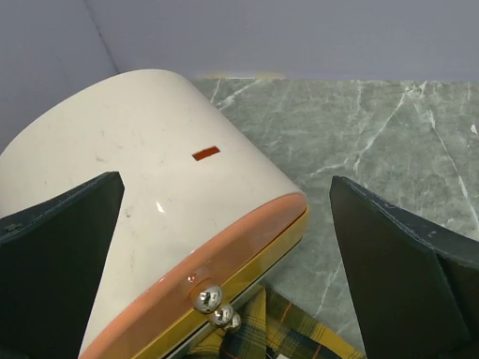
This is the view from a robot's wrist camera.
Q1. Does the TCP fall short of the yellow-black plaid cloth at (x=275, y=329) after 3 cm along its heading?
A1. No.

